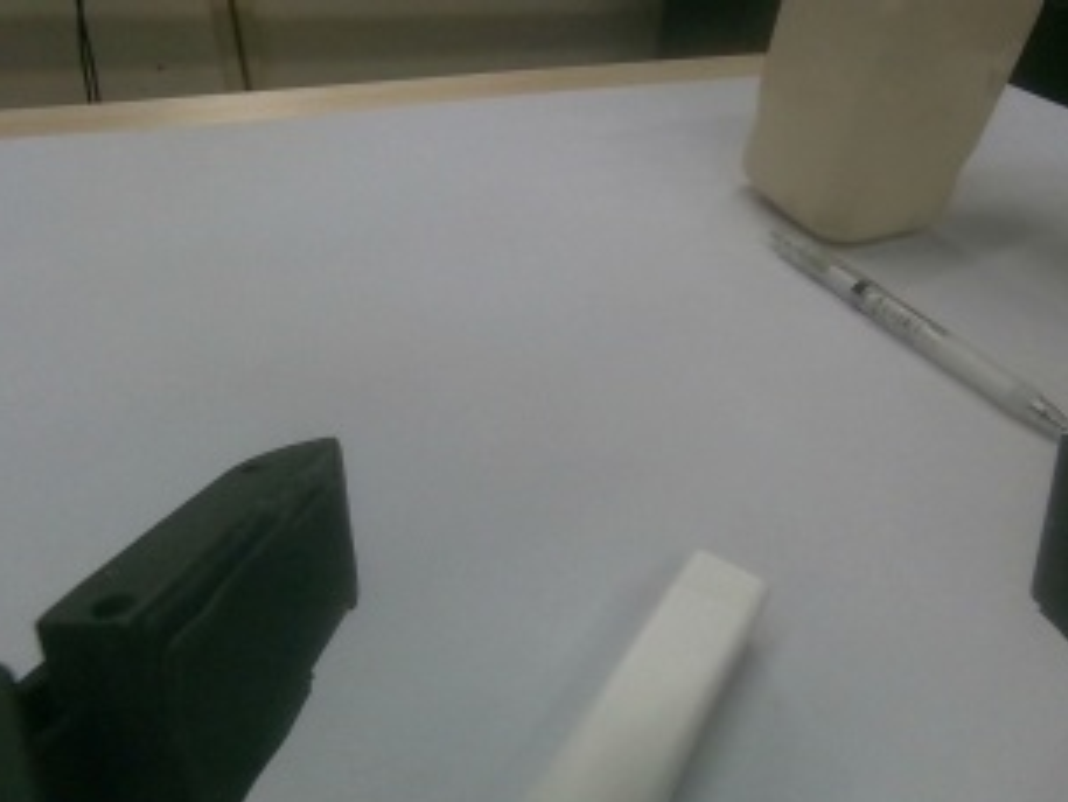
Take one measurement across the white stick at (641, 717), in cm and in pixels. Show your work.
Actual size ≈ 2.0 cm
Opposite edges: (603, 691), (692, 753)
Apparent size = sqrt((692 - 603)^2 + (753 - 691)^2) = 108 px
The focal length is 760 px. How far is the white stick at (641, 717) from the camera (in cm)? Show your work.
Distance from the camera = focal length * actual size / apparent size = 760 * 2.0 / 108 = 14.1 cm
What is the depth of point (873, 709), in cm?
17.2
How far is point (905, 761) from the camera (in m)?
0.164
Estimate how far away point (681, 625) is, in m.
0.158
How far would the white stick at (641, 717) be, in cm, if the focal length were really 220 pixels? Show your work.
Distance from the camera = focal length * actual size / apparent size = 220 * 2.0 / 108 = 4.1 cm
